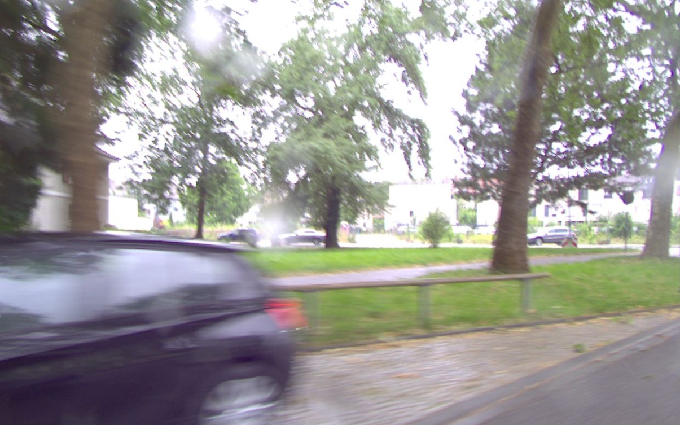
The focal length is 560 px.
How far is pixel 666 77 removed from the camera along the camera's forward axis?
23.4 metres

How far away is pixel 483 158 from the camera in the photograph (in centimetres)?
2974

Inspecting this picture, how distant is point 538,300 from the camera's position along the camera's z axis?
1005 centimetres

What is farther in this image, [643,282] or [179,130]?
[179,130]

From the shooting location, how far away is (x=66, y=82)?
575 centimetres

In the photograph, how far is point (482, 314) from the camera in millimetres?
8390

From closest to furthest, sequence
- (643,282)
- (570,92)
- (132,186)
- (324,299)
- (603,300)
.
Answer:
(324,299) < (603,300) < (643,282) < (570,92) < (132,186)

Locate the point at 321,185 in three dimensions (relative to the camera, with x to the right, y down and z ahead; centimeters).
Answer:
(-129, -171, 3766)

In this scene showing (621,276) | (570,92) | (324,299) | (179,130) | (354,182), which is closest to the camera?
(324,299)

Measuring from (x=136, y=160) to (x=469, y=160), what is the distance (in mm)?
24182

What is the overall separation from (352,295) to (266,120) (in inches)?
1026

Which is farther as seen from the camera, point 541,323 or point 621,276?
point 621,276

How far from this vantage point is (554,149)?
31253 millimetres

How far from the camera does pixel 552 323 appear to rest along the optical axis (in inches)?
341

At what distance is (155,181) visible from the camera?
114 feet

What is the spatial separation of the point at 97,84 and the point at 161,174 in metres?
31.9

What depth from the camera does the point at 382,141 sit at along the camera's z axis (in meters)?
35.6

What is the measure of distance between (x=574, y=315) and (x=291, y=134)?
23431 mm

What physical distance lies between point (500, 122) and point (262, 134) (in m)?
13.5

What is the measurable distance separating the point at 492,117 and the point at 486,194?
12.2 ft

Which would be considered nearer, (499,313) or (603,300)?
(499,313)

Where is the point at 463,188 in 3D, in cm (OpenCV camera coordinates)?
(642, -120, 3120)

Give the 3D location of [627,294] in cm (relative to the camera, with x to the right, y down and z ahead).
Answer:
(512, 143, 1105)
